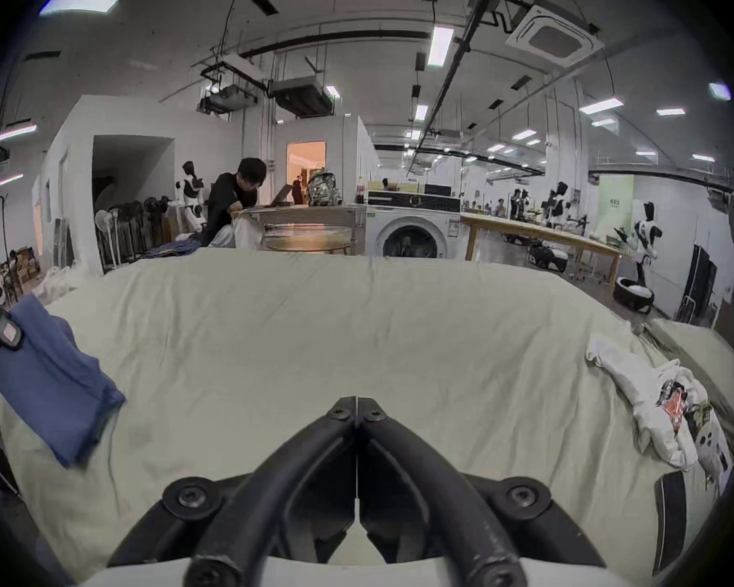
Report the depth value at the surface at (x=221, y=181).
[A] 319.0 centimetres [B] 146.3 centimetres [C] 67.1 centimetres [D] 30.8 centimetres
B
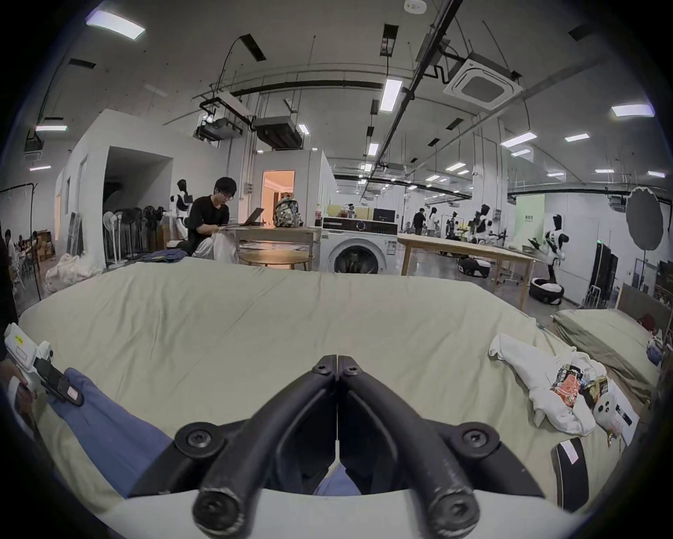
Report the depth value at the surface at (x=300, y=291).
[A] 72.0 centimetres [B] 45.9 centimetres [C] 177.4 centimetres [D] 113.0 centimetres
A
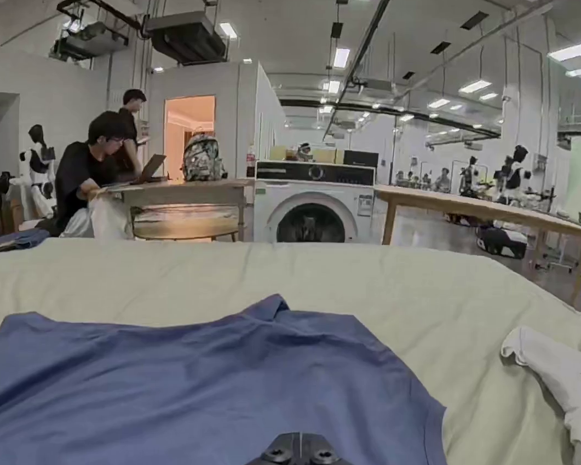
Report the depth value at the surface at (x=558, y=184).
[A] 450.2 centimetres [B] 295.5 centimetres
A
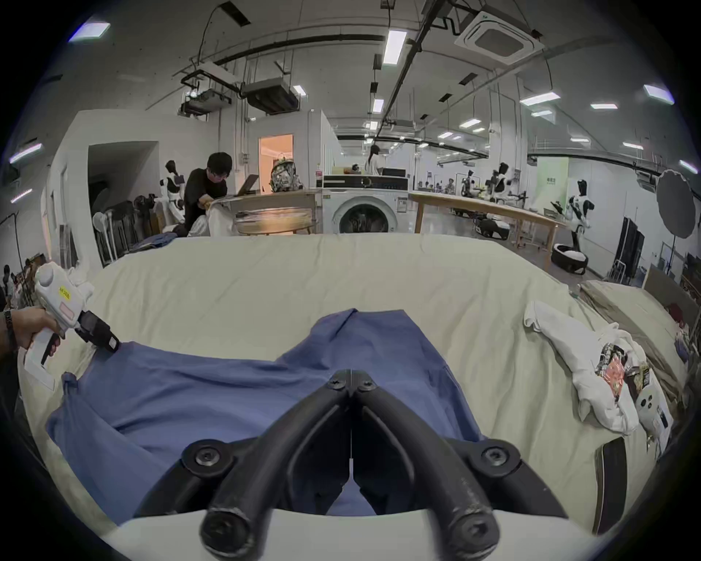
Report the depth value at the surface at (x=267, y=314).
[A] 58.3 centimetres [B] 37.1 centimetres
B
